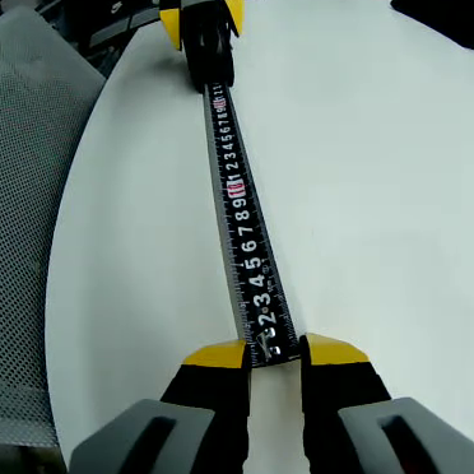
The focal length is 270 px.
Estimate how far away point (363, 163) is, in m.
0.182
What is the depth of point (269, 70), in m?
0.263
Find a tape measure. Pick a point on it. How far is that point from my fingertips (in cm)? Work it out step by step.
Where the fingertips would meet: pixel (275, 336), depth: about 12.5 cm
Tape measure: pixel (255, 288), depth: about 13.3 cm
Ahead = object depth - fingertip depth = 13.3 - 12.5 = 0.8 cm
Right of the fingertips: about -1.0 cm
Down from the fingertips: about -2.4 cm
Straight-line distance = sqrt(ahead^2 + right^2 + down^2) = sqrt(0.8^2 + (-1.0)^2 + (-2.4)^2) = 2.7 cm
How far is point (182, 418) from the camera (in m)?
0.049
